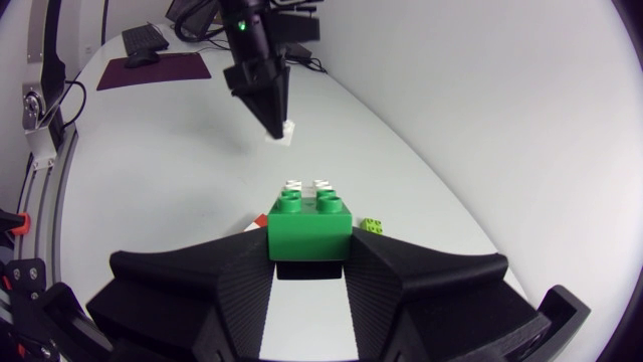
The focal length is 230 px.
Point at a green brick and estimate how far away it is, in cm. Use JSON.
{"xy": [311, 220], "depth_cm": 8.2}
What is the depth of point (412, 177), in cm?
56.0
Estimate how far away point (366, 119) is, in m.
0.72
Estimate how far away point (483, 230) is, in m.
0.53
